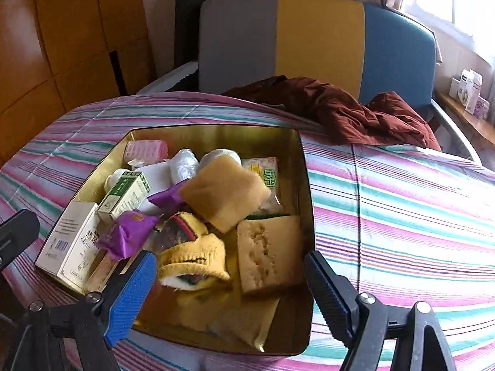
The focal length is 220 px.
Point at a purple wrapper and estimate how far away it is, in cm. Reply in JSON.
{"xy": [126, 237], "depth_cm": 17.5}
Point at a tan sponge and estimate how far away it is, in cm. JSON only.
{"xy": [225, 192], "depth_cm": 19.3}
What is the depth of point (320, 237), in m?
0.232
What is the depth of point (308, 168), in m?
0.313
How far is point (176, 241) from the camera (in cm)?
16.9
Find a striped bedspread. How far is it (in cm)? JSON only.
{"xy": [412, 223], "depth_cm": 22.8}
